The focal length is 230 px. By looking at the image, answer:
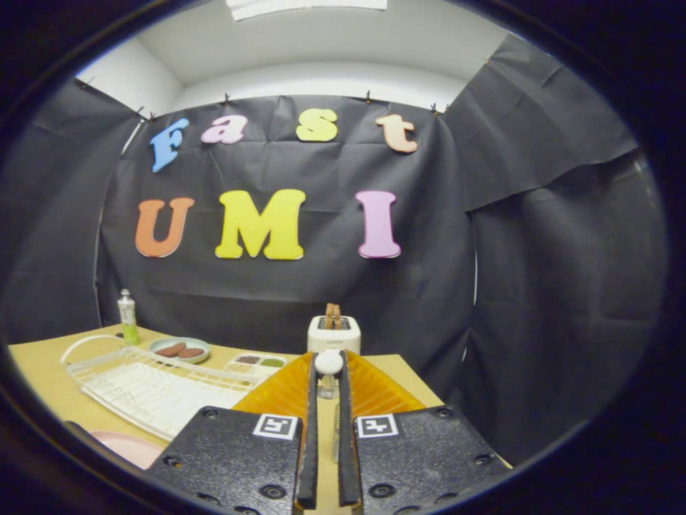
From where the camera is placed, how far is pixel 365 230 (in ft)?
2.842

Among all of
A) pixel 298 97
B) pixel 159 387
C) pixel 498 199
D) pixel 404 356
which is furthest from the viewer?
pixel 298 97

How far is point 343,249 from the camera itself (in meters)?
0.850

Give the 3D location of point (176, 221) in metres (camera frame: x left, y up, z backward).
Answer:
(0.703, 0.184, -0.783)

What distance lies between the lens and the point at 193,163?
0.817m

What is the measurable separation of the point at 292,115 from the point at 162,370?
4.172 feet

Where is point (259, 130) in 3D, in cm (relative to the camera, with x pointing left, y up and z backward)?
(38.2, 69.5, -87.9)

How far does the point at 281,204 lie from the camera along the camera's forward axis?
850 millimetres

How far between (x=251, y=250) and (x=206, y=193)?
0.367 meters

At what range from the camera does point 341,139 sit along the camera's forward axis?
0.923 meters

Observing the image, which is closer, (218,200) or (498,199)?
(498,199)

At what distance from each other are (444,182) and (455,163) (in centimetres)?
15.5

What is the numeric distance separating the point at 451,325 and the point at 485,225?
1.598 feet

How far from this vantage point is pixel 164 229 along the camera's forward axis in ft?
2.531

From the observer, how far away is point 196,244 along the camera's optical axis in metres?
0.787

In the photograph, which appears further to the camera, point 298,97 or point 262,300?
point 298,97

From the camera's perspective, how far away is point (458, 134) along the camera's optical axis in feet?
2.898
